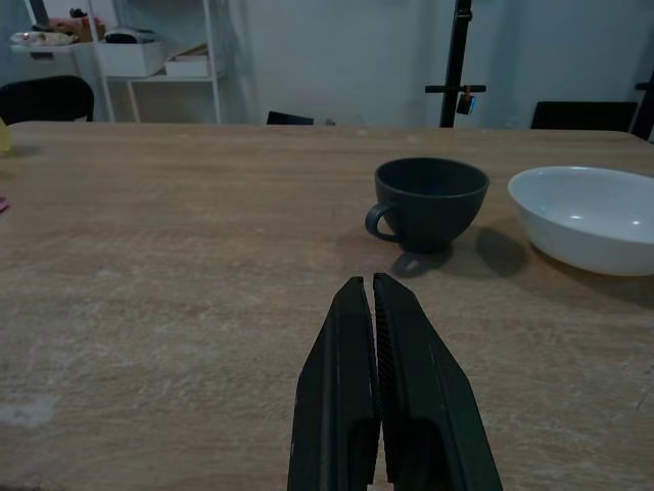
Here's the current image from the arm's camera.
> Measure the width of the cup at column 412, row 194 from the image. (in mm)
77 mm.
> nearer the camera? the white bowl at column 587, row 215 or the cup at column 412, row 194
The cup.
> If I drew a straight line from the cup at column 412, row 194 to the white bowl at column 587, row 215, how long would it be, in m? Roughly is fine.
0.19 m.
